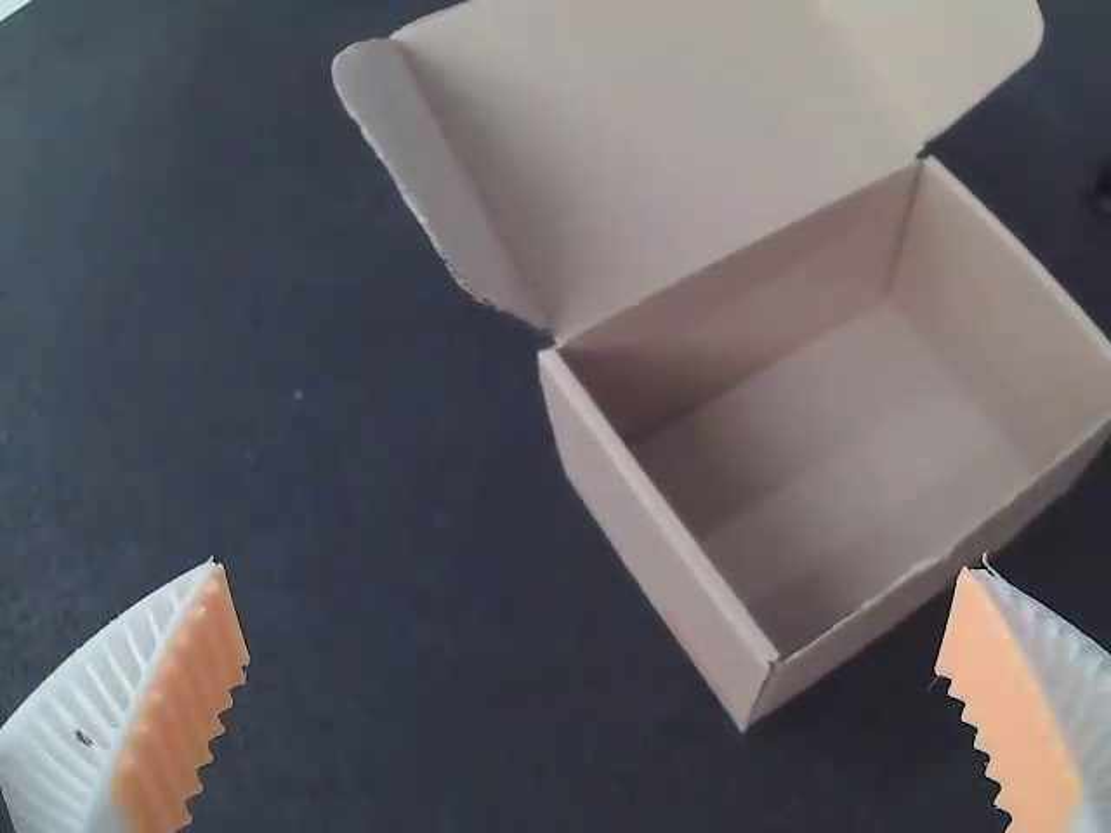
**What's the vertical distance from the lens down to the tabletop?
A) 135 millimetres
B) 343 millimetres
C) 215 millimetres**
B) 343 millimetres

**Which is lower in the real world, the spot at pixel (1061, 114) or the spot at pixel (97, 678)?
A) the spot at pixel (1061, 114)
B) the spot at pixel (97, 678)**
A) the spot at pixel (1061, 114)

